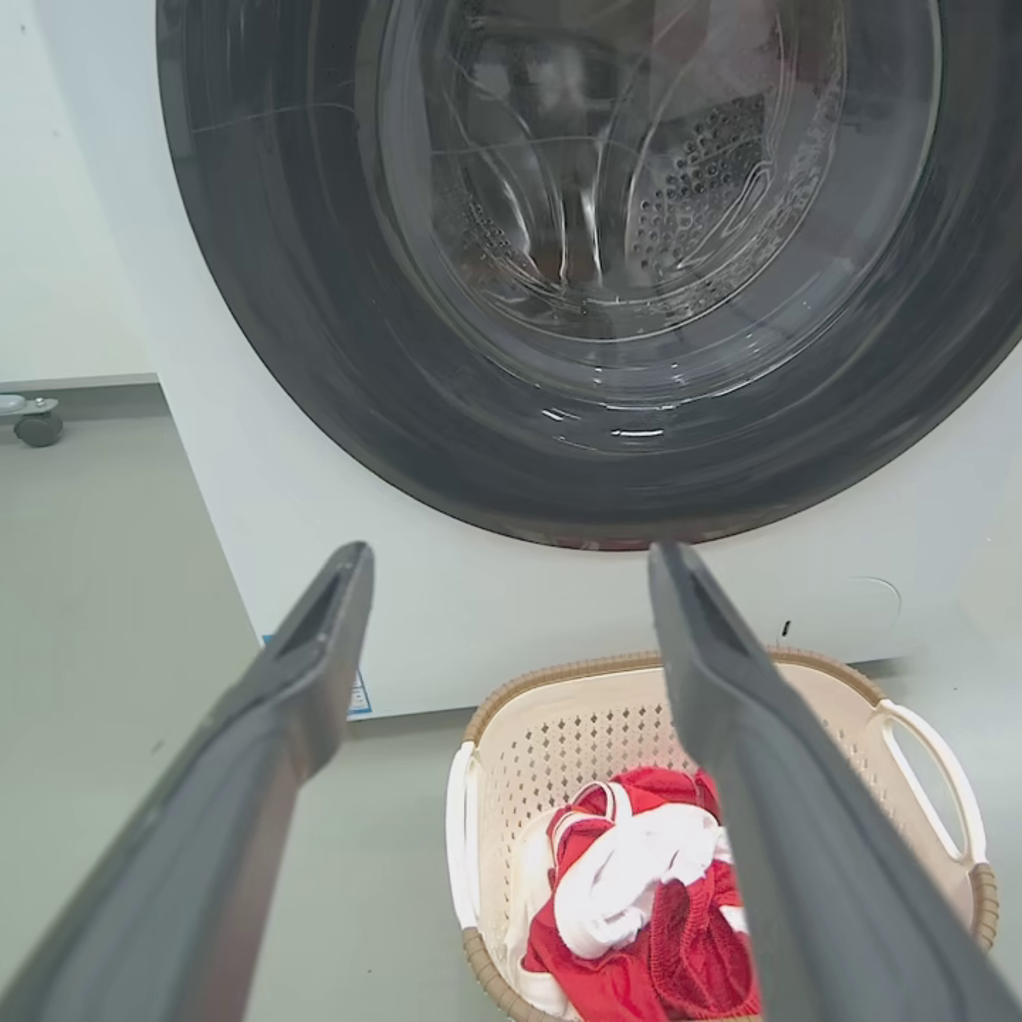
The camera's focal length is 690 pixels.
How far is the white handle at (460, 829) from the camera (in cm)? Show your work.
Physical span ≈ 10.4 cm
Edge pixels: (459, 750), (462, 926)
Span in pixels = √((462 − 459)² + (926 − 750)²) = 176 px
Distance from the camera = focal length × physical span / span in pixels = 690 × 10.4 / 176 = 40.8 cm
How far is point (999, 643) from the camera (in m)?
0.73
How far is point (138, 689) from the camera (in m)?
0.74
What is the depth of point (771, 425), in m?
0.46
